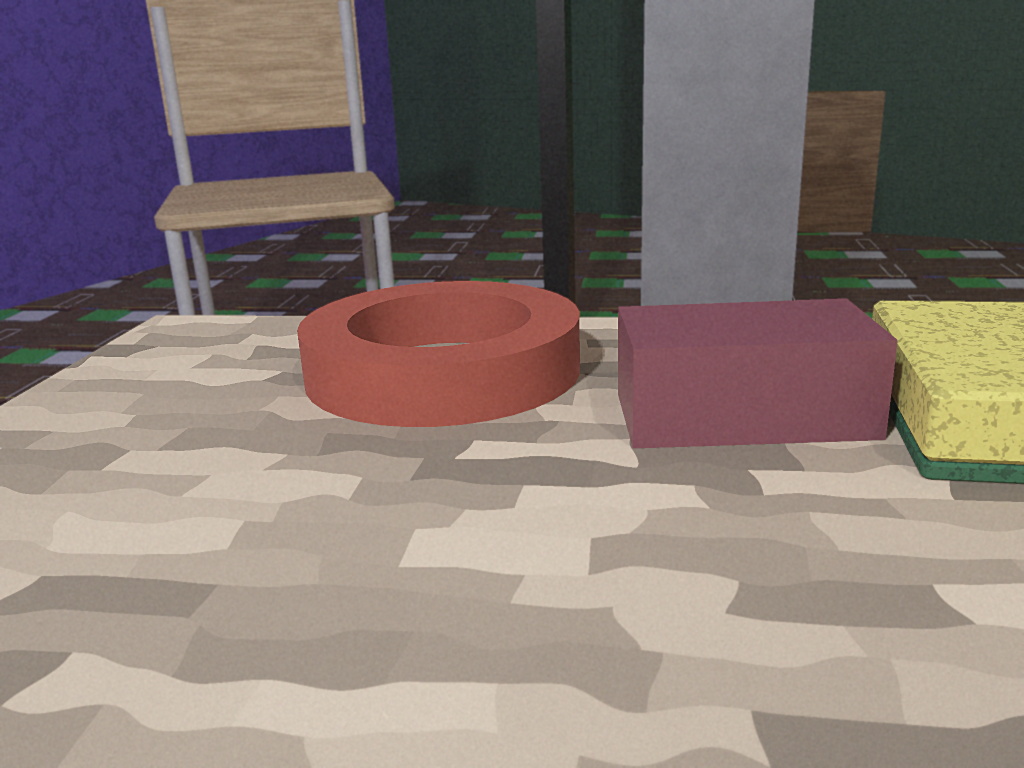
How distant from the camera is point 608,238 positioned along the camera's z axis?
3438mm

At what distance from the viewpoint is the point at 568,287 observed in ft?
6.779

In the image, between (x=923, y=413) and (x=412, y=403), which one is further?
(x=412, y=403)

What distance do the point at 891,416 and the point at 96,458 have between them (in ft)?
0.915

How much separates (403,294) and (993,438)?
24.5 centimetres

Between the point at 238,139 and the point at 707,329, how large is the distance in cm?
352.5

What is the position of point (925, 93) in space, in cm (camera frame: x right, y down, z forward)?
(141.9, -99.7, 311.5)

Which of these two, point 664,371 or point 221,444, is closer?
point 664,371

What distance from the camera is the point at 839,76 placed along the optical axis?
10.619 ft

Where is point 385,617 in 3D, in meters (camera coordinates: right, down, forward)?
(-0.031, 0.057, 0.223)

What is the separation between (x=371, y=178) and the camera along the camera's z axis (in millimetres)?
1967

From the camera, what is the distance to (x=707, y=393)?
299mm

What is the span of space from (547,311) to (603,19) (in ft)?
11.648

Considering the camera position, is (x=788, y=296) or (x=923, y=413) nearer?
(x=923, y=413)

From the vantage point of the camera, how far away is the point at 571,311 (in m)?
0.376

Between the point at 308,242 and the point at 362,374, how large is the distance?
11.117ft

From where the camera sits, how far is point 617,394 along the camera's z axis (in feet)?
1.157

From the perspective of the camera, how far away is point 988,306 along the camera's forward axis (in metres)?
0.343

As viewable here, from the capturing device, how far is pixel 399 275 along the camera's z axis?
119.44 inches

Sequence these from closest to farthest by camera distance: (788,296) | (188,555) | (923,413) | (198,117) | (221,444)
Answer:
(188,555), (923,413), (221,444), (788,296), (198,117)

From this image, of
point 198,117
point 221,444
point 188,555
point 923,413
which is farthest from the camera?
point 198,117

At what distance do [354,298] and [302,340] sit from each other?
0.194 ft

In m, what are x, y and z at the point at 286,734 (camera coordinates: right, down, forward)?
(-0.046, 0.072, 0.187)
